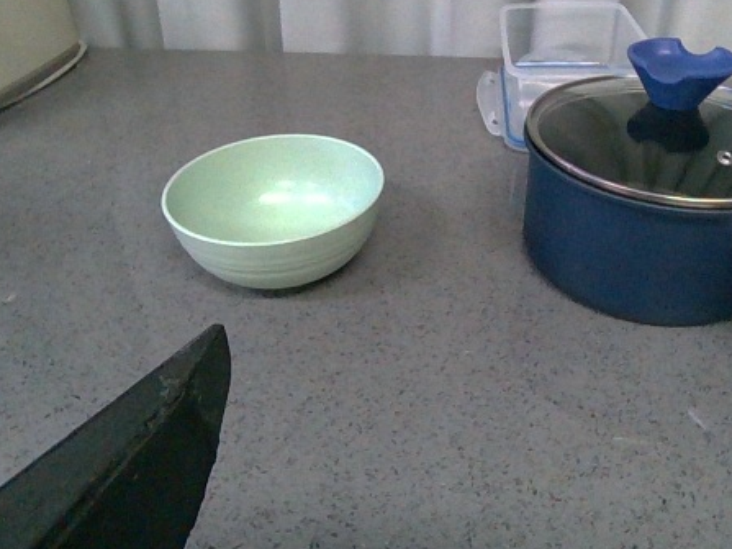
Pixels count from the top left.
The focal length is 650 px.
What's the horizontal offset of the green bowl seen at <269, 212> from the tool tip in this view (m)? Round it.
0.12 meters left

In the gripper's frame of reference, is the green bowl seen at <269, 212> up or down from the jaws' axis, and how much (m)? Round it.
0.17 meters down

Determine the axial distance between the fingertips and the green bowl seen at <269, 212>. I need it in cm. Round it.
31 centimeters

